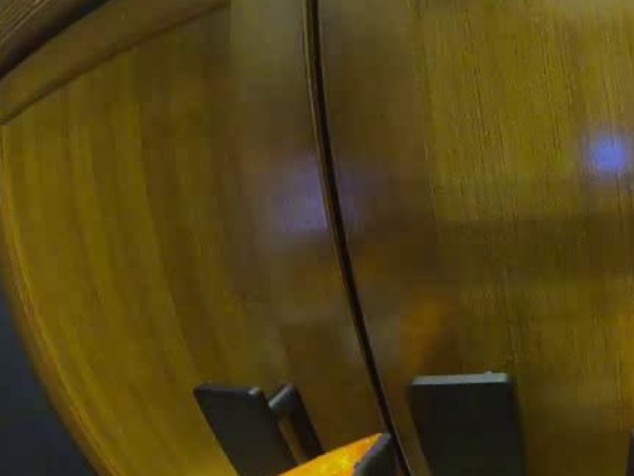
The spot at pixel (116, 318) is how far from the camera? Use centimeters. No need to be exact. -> 22 centimeters
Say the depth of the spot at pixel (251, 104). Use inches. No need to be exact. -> 6 inches
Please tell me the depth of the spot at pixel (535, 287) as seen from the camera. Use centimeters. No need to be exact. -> 12 centimeters
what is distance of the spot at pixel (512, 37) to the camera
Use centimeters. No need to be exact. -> 11 centimeters
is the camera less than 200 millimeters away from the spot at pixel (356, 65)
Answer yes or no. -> yes
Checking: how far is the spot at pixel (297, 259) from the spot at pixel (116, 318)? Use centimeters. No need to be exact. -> 12 centimeters
